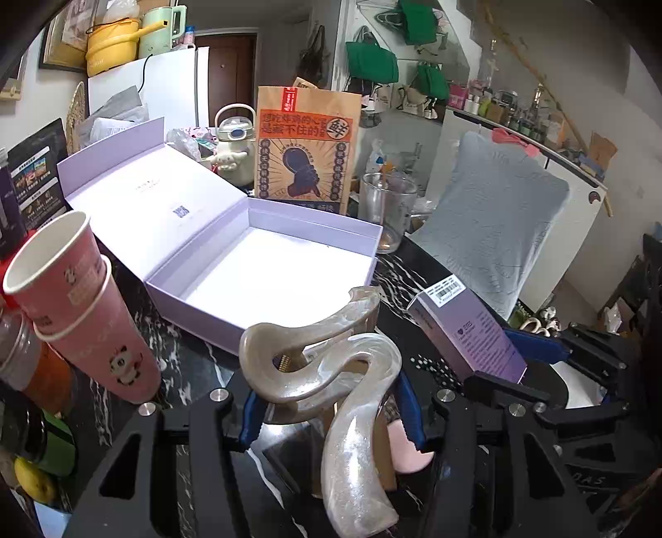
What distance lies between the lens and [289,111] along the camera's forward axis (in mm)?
304

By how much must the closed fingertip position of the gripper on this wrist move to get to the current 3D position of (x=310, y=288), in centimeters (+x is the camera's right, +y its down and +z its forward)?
(-2.4, -2.5, 19.2)

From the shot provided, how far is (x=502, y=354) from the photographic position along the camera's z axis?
5.19 inches

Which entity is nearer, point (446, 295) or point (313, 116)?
point (446, 295)

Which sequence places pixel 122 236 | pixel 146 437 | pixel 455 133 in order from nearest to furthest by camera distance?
1. pixel 146 437
2. pixel 122 236
3. pixel 455 133

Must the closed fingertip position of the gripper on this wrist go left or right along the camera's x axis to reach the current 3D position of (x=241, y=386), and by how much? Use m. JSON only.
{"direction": "left", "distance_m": 0.032}

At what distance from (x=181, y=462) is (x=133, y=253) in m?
0.230

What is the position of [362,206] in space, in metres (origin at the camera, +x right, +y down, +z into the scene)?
(0.048, -0.108, 0.359)

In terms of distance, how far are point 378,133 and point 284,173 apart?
2.077m

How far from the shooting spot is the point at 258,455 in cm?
17.3

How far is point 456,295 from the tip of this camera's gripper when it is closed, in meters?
0.091

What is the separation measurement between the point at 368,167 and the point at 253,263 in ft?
6.661

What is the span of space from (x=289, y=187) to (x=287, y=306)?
0.198 m

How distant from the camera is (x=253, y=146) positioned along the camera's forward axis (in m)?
0.494

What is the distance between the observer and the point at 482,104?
3.697 ft

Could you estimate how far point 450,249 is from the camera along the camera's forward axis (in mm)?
804

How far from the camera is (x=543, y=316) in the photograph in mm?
1226

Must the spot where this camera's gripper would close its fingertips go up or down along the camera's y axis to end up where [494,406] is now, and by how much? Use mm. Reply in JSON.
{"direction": "down", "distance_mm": 31}

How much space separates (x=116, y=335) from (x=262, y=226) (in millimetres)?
306

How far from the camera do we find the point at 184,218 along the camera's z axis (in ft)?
0.963

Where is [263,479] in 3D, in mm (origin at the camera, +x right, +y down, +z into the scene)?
(-55, 165, 157)

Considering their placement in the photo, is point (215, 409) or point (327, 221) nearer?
point (215, 409)

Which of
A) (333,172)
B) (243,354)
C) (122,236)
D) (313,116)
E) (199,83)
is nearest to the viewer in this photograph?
(243,354)

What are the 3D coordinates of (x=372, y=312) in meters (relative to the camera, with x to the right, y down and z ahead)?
(0.021, 0.016, 0.126)

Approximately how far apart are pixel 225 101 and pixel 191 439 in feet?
13.486

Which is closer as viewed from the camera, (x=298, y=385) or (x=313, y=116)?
(x=298, y=385)

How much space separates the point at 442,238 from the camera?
0.821 metres
